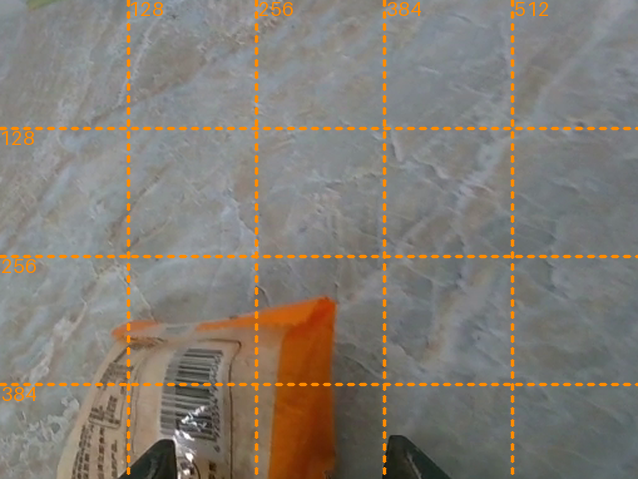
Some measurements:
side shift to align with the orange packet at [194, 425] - 2 centimeters to the left
